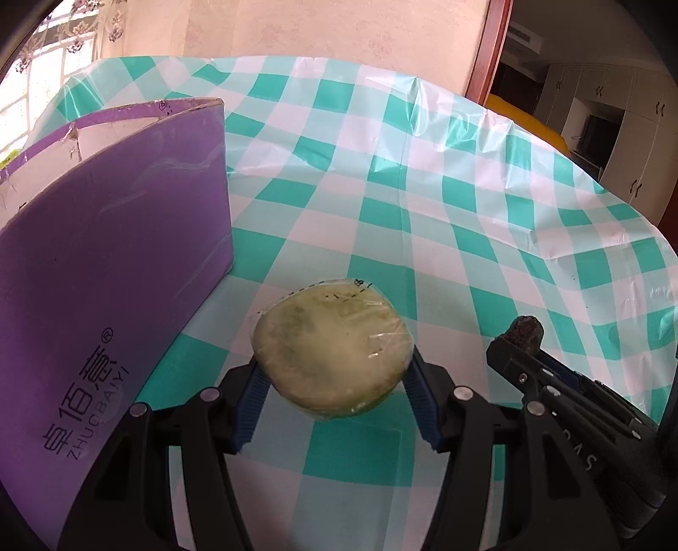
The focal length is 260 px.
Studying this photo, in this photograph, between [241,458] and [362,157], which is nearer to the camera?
[241,458]

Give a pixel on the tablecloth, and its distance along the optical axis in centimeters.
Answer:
(423, 190), 35.3 centimeters

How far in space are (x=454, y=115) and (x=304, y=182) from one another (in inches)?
11.01

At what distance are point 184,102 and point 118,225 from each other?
0.116m

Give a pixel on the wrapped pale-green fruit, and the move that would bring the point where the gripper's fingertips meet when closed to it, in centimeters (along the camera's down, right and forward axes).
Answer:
(333, 352), offset (-0.7, -0.2, -3.4)

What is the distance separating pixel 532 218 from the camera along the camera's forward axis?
0.333 metres

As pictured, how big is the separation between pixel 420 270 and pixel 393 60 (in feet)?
2.328

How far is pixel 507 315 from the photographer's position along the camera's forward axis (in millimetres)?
204

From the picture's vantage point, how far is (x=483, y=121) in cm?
33.3

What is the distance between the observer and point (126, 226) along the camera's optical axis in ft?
0.242

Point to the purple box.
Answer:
[114, 237]

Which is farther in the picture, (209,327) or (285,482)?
(209,327)

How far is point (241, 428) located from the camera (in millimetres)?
69

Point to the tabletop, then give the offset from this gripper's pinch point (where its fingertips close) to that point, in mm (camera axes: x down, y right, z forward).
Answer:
(423, 211), offset (-120, 108, 179)

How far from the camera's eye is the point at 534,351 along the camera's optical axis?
0.420 ft

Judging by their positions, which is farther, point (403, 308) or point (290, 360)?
point (403, 308)

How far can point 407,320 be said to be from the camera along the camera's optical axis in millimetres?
181

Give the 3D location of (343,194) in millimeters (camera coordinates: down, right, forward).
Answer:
(-101, 6, 300)

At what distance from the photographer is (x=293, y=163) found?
324mm

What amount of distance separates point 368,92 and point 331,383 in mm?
413

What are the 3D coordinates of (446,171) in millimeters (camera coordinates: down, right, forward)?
(-169, 171, 363)
